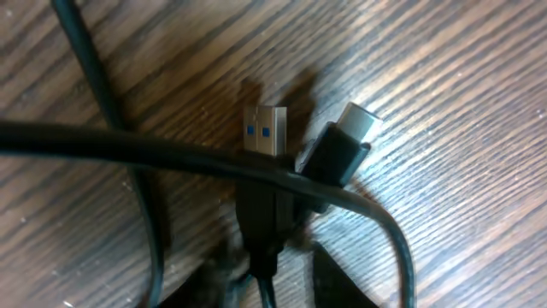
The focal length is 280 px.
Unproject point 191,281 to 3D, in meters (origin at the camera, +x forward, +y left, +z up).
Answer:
(0.064, 0.019, -0.029)

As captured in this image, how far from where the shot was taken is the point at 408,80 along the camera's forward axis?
0.079m

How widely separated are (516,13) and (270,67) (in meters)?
0.069

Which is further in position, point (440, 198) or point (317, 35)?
point (440, 198)

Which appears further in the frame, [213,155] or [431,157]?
[431,157]

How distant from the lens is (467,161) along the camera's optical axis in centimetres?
9.3

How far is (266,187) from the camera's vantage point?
2.86 inches

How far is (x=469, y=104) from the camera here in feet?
0.278

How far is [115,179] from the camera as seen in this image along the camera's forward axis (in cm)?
7.9

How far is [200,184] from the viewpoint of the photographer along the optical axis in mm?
84

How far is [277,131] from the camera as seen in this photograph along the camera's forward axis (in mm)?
69

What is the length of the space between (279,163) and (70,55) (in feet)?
0.183

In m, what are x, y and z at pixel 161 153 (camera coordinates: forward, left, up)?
(0.064, 0.026, 0.000)

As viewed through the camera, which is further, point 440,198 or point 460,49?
point 440,198

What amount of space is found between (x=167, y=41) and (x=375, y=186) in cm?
7.5

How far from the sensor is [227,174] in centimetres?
6.9

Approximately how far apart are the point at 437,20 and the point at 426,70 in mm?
13

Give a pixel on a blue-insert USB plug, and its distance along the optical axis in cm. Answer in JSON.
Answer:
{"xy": [262, 133], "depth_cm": 7.0}
